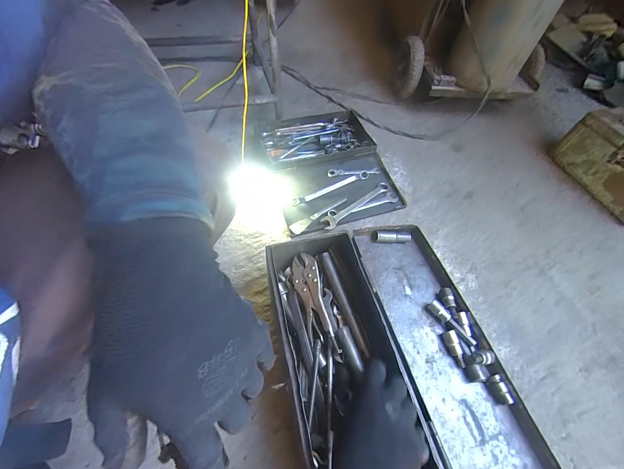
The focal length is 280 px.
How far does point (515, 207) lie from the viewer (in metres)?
0.772

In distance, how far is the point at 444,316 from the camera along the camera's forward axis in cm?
46.4

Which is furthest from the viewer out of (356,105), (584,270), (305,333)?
(356,105)

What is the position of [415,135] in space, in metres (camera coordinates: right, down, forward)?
(0.352, -0.336, 0.938)

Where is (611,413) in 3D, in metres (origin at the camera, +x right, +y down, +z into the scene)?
(0.542, 0.323, 0.501)

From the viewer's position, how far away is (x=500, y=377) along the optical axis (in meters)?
0.419

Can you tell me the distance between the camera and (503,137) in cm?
95.0

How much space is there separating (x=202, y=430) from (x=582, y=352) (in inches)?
28.84

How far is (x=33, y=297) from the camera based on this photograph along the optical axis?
0.791 ft

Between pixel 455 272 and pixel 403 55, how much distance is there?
765 mm

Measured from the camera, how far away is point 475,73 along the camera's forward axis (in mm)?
859

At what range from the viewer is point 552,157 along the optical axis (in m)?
0.908

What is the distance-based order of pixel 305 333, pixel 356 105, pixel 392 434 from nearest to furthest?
1. pixel 392 434
2. pixel 305 333
3. pixel 356 105

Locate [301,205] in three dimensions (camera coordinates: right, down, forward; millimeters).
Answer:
(-27, -77, 732)

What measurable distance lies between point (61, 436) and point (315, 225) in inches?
21.32

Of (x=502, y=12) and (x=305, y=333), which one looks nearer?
(x=305, y=333)

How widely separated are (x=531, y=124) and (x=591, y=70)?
1.725 ft

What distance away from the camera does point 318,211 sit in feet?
2.366

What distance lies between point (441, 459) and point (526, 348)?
0.360m

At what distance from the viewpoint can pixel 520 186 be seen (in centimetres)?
82.5

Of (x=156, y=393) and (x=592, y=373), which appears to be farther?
(x=592, y=373)

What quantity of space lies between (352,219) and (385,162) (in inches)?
10.69
